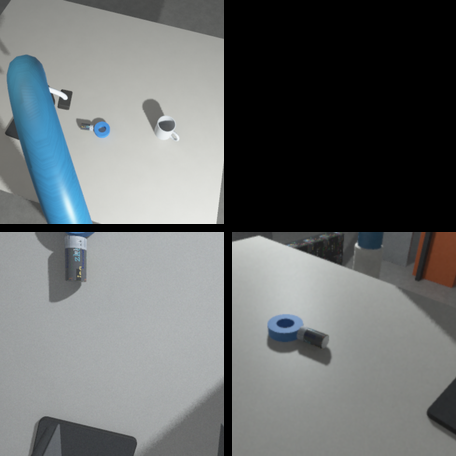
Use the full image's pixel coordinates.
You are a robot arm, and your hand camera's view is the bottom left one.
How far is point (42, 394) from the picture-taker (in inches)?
13.06

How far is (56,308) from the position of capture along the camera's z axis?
12.00 inches

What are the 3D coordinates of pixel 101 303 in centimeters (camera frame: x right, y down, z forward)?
(-1.4, -5.4, 30.1)

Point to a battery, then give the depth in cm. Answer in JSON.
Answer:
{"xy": [75, 258], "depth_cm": 26.6}

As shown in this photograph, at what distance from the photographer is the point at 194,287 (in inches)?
11.44

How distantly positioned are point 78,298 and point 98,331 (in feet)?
0.169

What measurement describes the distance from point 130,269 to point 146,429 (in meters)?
0.232

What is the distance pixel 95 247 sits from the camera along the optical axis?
286mm

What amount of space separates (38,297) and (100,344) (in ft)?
0.336

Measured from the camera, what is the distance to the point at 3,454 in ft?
1.166

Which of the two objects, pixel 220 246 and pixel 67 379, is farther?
pixel 67 379

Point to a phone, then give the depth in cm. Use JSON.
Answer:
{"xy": [87, 440], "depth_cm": 33.5}

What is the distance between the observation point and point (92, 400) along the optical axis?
33.1cm

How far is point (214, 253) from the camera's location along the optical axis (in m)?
0.281

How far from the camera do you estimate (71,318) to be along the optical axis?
307 millimetres

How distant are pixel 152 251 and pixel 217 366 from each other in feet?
0.595

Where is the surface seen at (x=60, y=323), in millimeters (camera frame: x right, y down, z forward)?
(-70, -28, 309)
